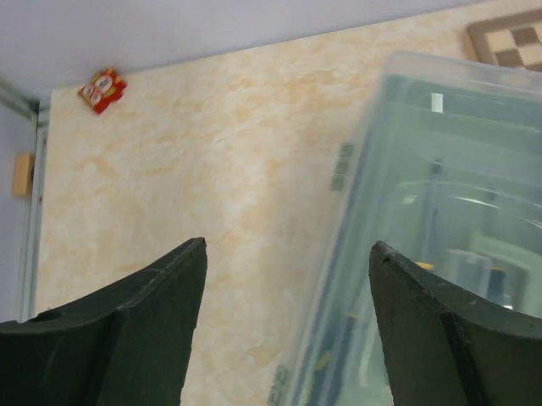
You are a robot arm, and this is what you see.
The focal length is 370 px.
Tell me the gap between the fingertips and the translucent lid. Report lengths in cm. 25.6
